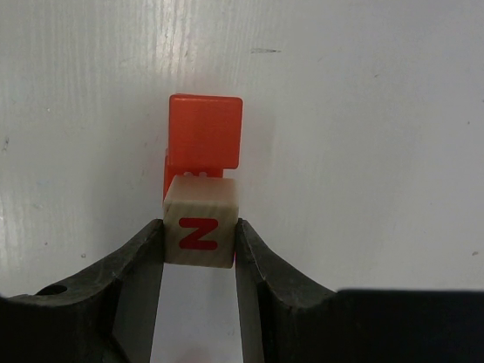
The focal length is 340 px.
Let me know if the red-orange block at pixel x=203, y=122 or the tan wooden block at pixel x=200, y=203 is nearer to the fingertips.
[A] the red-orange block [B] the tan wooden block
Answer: [B]
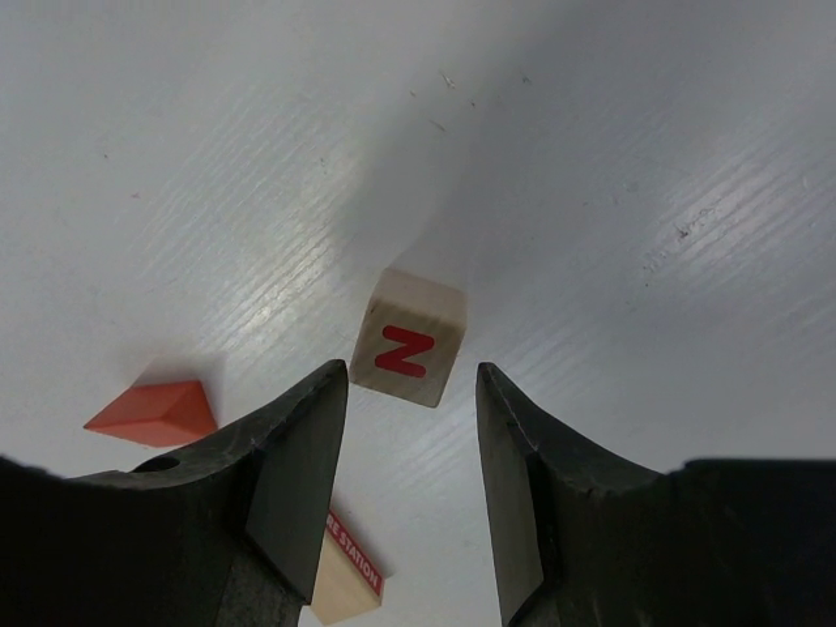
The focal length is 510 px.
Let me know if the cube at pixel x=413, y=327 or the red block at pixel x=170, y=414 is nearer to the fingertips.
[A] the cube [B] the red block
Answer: [A]
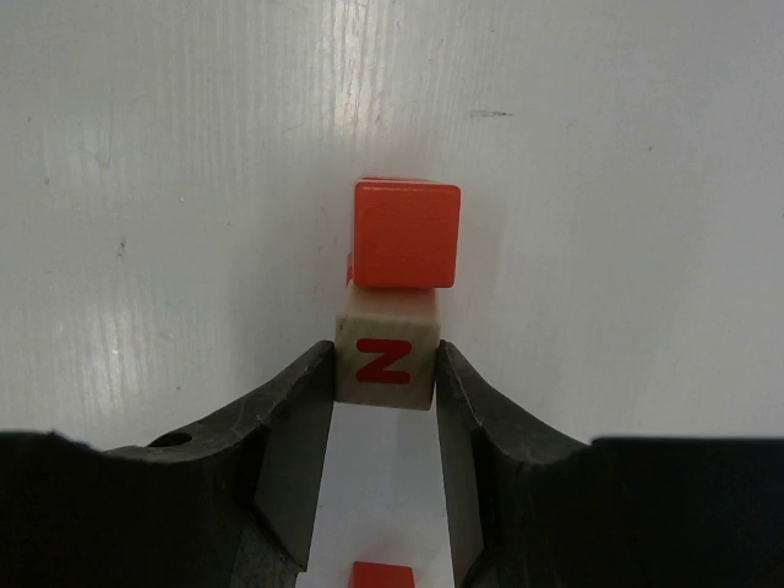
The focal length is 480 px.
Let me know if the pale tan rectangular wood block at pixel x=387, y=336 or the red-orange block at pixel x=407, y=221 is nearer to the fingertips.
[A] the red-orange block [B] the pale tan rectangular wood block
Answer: [B]
